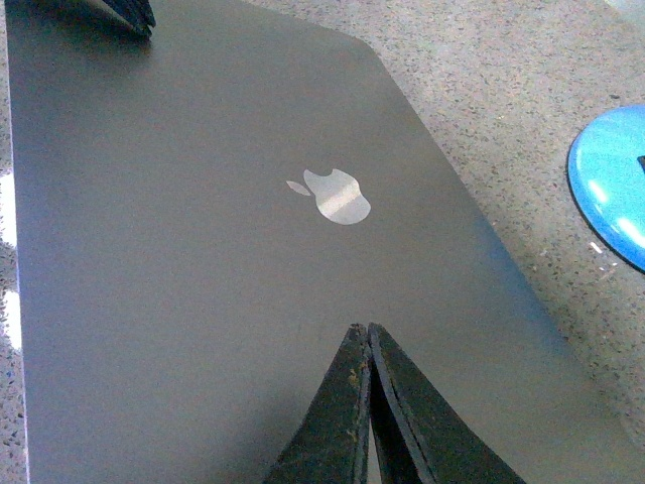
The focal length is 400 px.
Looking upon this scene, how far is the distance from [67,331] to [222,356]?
43mm

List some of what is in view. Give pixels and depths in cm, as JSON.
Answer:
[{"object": "lid", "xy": [203, 253], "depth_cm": 13.8}]

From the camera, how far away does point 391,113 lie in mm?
265

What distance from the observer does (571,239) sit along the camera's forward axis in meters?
0.239

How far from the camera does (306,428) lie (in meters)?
0.065

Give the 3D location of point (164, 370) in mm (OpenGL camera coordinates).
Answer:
(-45, -35, -113)

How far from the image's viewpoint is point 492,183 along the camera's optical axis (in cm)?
25.5

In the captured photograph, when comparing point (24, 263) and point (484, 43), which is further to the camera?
point (484, 43)

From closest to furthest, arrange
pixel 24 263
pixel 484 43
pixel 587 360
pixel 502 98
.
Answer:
1. pixel 24 263
2. pixel 587 360
3. pixel 502 98
4. pixel 484 43

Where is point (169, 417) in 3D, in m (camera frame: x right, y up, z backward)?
(-0.041, -0.046, -0.107)

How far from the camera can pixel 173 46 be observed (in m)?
0.198

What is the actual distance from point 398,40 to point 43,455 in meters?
0.334

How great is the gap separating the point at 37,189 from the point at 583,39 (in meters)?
0.399

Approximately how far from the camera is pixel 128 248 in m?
0.128

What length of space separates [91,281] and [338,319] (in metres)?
0.082

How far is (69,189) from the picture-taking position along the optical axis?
5.16 inches

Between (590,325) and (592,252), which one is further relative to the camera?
(592,252)

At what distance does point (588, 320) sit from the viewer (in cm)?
21.6
